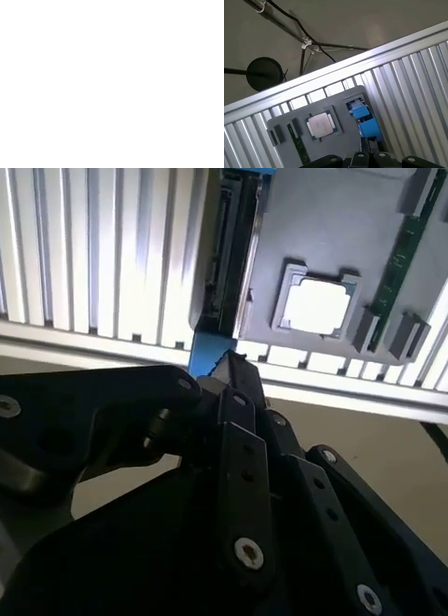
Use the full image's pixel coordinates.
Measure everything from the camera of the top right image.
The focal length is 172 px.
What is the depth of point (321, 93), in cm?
34.1
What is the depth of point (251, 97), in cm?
33.6
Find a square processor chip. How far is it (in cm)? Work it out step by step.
Position in the image: (319, 124)
Edge pixels: (309, 130), (333, 120)
Apparent span = √((333 − 309)² + (130 − 120)²) = 26 px
True span ≈ 5.0 cm
Depth = focal length × true span ÷ apparent span = 172 × 5.0 ÷ 26 = 33.1 cm
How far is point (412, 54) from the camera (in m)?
0.343
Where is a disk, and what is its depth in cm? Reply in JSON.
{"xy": [366, 123], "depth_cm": 18.6}
